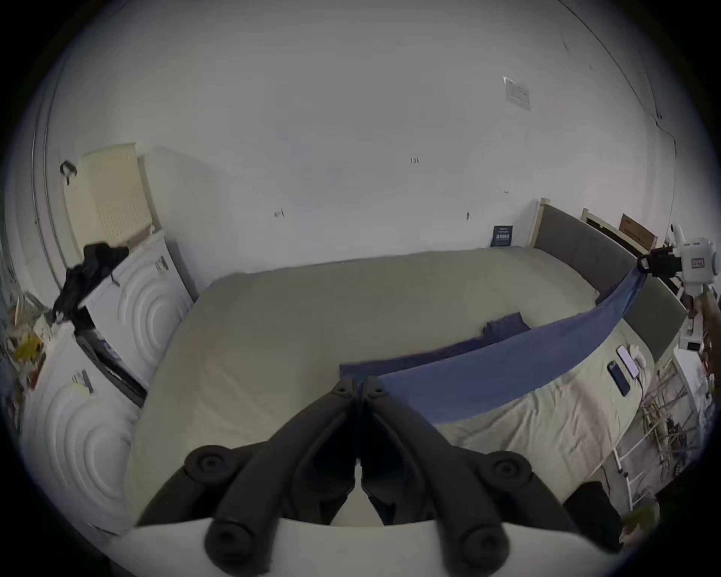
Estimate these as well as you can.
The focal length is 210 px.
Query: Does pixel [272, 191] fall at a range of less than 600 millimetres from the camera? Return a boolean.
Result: False
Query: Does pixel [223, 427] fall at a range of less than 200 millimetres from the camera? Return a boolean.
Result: False
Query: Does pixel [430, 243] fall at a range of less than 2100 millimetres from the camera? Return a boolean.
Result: True
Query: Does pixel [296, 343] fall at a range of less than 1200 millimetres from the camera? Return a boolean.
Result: True
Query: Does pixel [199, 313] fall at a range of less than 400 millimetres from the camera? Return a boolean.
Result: False
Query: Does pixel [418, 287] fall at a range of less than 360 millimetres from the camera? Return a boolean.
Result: False
